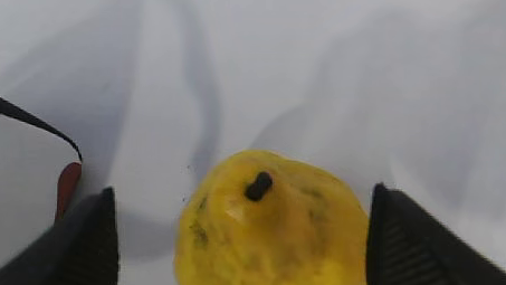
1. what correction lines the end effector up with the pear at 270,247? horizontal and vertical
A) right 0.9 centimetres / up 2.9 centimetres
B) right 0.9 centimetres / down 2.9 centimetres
B) right 0.9 centimetres / down 2.9 centimetres
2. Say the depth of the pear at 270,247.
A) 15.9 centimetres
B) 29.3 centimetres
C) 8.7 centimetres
A) 15.9 centimetres
